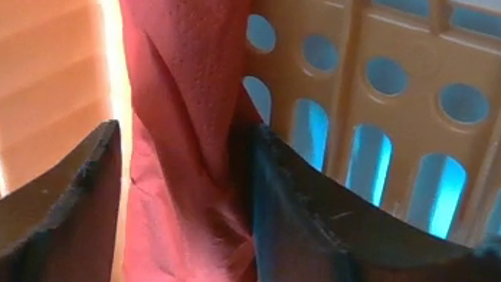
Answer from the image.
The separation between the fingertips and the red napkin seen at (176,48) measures 4 cm.
